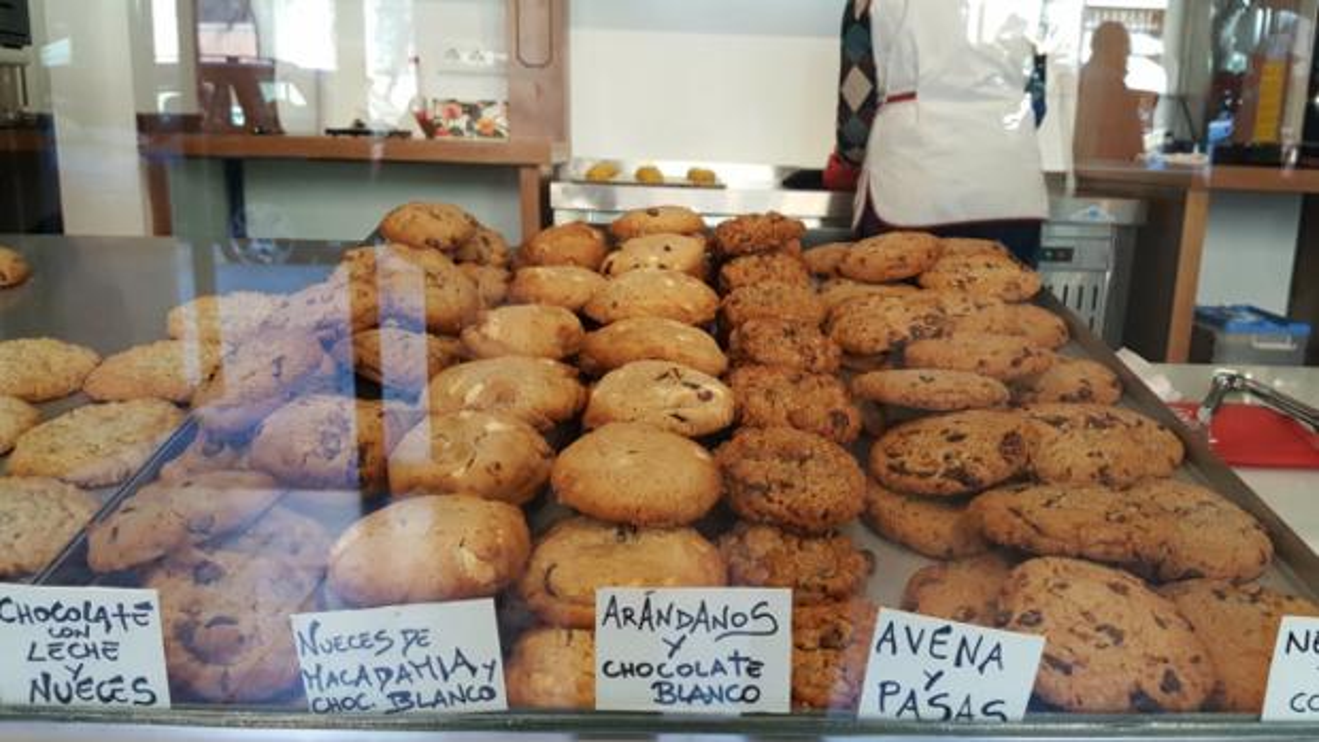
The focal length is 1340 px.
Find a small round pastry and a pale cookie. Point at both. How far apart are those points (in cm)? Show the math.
Small round pastry: pixel (611, 566), depth ≈ 62.0 cm
Pale cookie: pixel (1105, 638), depth ≈ 59.3 cm
Offset across the image ≈ 22.2 cm
Depth offset = 62.0 - 59.3 = 2.7 cm
Distance = √(offset across the image² + depth offset²) = √(22.2² + 2.7²) = 22.4 cm
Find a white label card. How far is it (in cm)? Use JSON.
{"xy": [403, 660], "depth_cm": 57.5}
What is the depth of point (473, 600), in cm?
58.6
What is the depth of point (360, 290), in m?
0.841
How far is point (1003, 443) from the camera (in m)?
0.734
